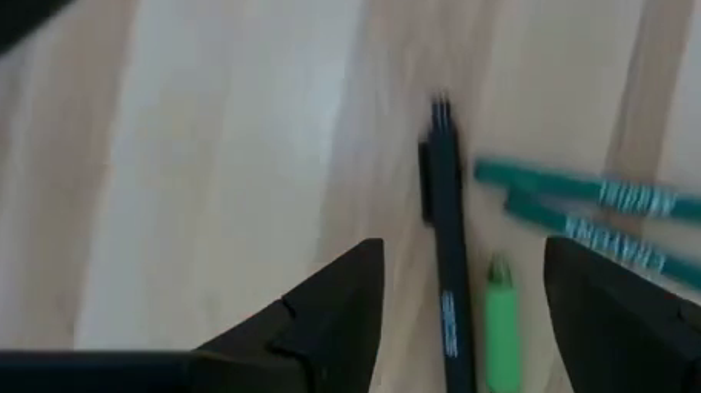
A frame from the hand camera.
Q1. If a vertical line is drawn on the image halfway between the green pen at (635, 198) and the black pen at (440, 165), is the black pen at (440, 165) to its left or right?
A1. Left.

Q2. Moving the green pen at (635, 198) only sideways to close the gap with the black pen at (440, 165), does it go right or left?
A2. Left.

